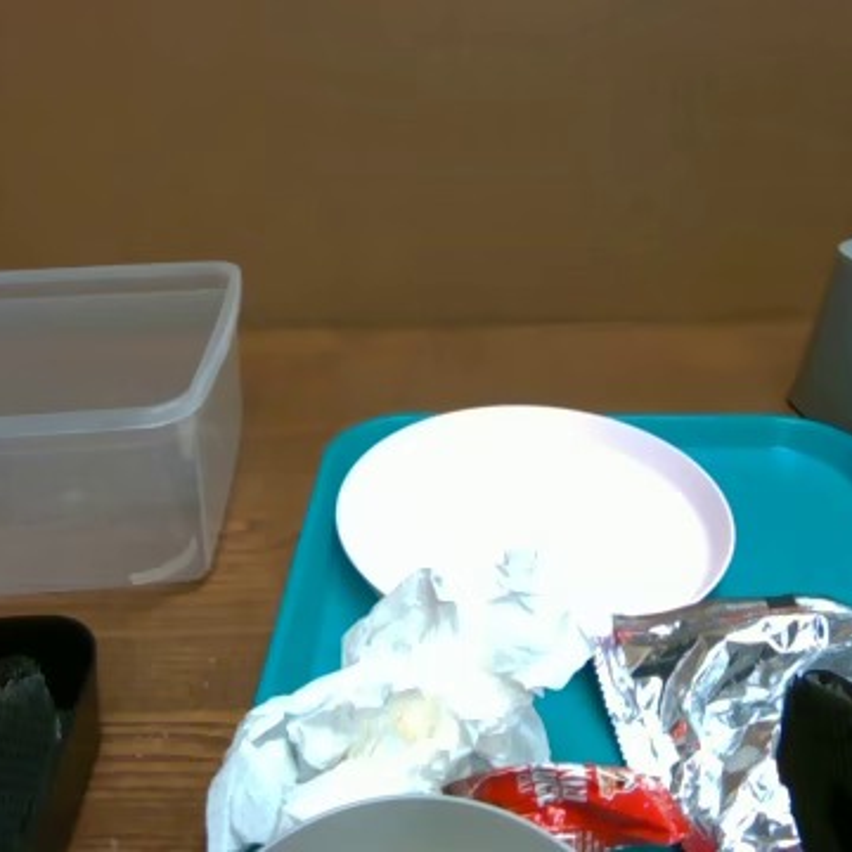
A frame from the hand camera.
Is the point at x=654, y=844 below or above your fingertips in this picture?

below

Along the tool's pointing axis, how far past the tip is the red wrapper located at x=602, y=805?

9.0 centimetres

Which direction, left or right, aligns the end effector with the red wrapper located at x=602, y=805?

right

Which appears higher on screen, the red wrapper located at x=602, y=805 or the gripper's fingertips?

the gripper's fingertips

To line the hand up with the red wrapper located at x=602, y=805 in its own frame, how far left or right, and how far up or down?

5.7 centimetres right / 13.7 centimetres down

